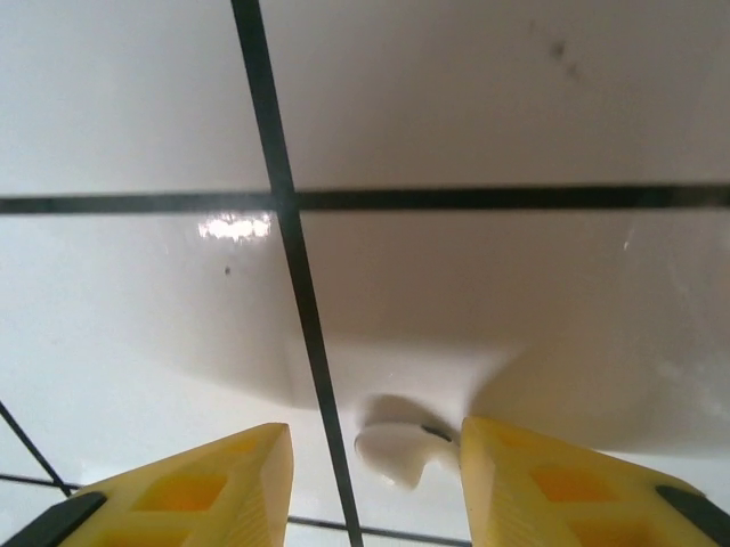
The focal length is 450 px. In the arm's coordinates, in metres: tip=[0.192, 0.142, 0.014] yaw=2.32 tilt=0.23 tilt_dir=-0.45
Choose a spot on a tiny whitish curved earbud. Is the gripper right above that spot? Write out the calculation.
Tiny whitish curved earbud: pixel (392, 447)
Where the gripper would land: (379, 425)
Gap right in the picture ≈ 0.003 m
Gap up in the picture ≈ -0.004 m
Picture right, in the arm's axes = (cos(yaw), sin(yaw)) = (cos(2.32), sin(2.32)) = (-0.681, 0.732)
Picture up, in the arm's axes = (-sin(yaw), cos(yaw)) = (-0.732, -0.681)
Move = gap right * picture right + gap up * picture up = 0.003 * (-0.681, 0.732) + (-0.004) * (-0.732, -0.681) = (0.001, 0.005) m
Target = tip + move = (0.192, 0.142) + (0.001, 0.005) = (0.193, 0.147) m
Length of the move = sqrt(0.001^2 + 0.005^2) = 0.005 m
Lined up (within 0.02 m)? 0.005 < 0.02, so yes
